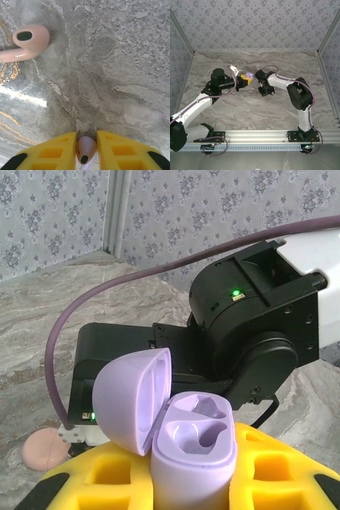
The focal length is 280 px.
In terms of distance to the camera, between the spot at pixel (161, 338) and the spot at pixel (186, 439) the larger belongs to the spot at pixel (161, 338).
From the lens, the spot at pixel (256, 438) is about 3.0in away.
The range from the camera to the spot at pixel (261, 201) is 24.6in.
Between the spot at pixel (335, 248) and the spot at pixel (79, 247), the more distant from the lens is the spot at pixel (79, 247).
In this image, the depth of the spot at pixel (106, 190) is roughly 29.8in.
